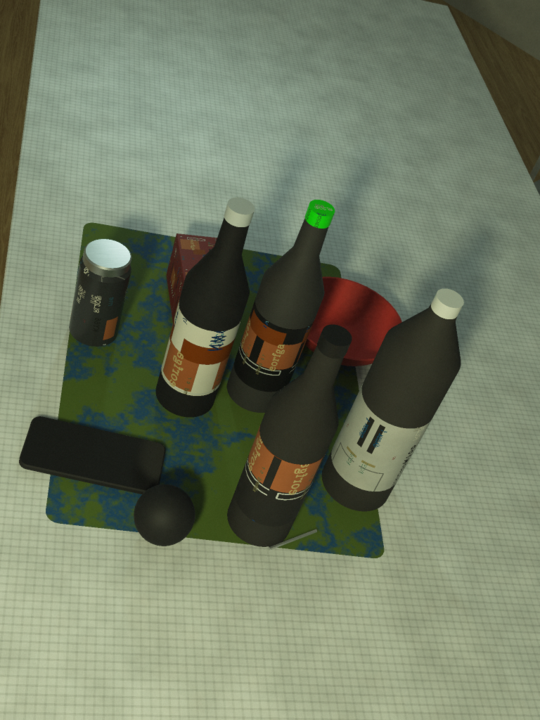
Looking at this photo, is the spot at 184,383 farther from the camera than the bottle at 290,446? Answer yes or no. -> Yes.
how far between the bottle at 290,446 and the spot at 354,313
(in meters) -> 0.474 metres.
Which of these is closer to the viewer: the spot at 364,330 or the spot at 408,433? -> The spot at 408,433.
Ranking the spot at 265,510 and the spot at 111,222 by distance from the camera, which comes out farther? -> The spot at 111,222.
As seen in the photo, which lies farther from the camera: the spot at 354,313 or the spot at 256,519? -> The spot at 354,313.
